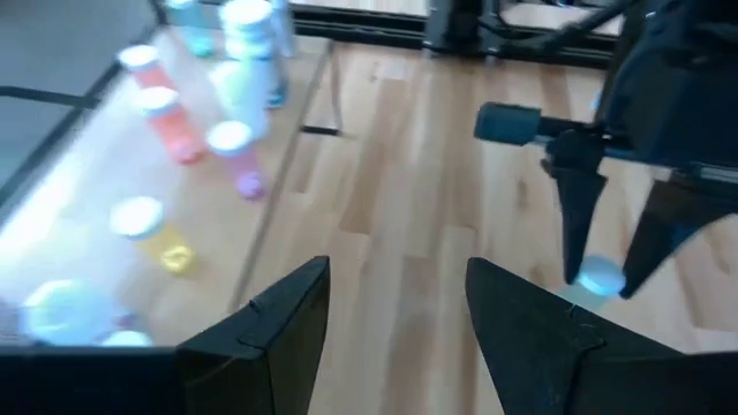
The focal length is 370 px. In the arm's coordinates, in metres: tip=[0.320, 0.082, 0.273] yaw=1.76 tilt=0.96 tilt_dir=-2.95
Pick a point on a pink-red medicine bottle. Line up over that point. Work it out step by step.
Pink-red medicine bottle: pixel (232, 140)
Spot straight below the gripper: (387, 408)
Error right in the picture ≈ -0.104 m
Error up in the picture ≈ 0.136 m
Picture right, in the arm's axes = (cos(yaw), sin(yaw)) = (cos(1.76), sin(1.76)) = (-0.188, 0.982)
Picture up, in the arm's axes = (-sin(yaw), cos(yaw)) = (-0.982, -0.188)
Move = error right * picture right + error up * picture up = -0.104 * (-0.188, 0.982) + 0.136 * (-0.982, -0.188) = (-0.114, -0.128) m
Target = tip + move = (0.320, 0.082) + (-0.114, -0.128) = (0.206, -0.046) m
Distance to move = sqrt((-0.114)^2 + (-0.128)^2) = 0.171 m
Lined up to begin with (within 0.02 m)? 0.171 >= 0.02, so no
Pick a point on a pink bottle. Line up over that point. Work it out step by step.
Pink bottle: pixel (136, 57)
Spot straight below the gripper: (387, 408)
Error right in the picture ≈ -0.203 m
Error up in the picture ≈ 0.229 m
Picture right, in the arm's axes = (cos(yaw), sin(yaw)) = (cos(1.76), sin(1.76)) = (-0.188, 0.982)
Picture up, in the arm's axes = (-sin(yaw), cos(yaw)) = (-0.982, -0.188)
Move = error right * picture right + error up * picture up = -0.203 * (-0.188, 0.982) + 0.229 * (-0.982, -0.188) = (-0.187, -0.242) m
Target = tip + move = (0.320, 0.082) + (-0.187, -0.242) = (0.133, -0.160) m
Distance to move = sqrt((-0.187)^2 + (-0.242)^2) = 0.306 m
Lined up to begin with (within 0.02 m)? 0.306 >= 0.02, so no
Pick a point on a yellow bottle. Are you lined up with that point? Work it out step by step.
Yellow bottle: pixel (140, 224)
Spot straight below the gripper: (387, 408)
Error right in the picture ≈ -0.145 m
Error up in the picture ≈ 0.071 m
Picture right, in the arm's axes = (cos(yaw), sin(yaw)) = (cos(1.76), sin(1.76)) = (-0.188, 0.982)
Picture up, in the arm's axes = (-sin(yaw), cos(yaw)) = (-0.982, -0.188)
Move = error right * picture right + error up * picture up = -0.145 * (-0.188, 0.982) + 0.071 * (-0.982, -0.188) = (-0.042, -0.156) m
Target = tip + move = (0.320, 0.082) + (-0.042, -0.156) = (0.278, -0.074) m
Distance to move = sqrt((-0.042)^2 + (-0.156)^2) = 0.162 m
Lined up (within 0.02 m)? 0.162 >= 0.02, so no
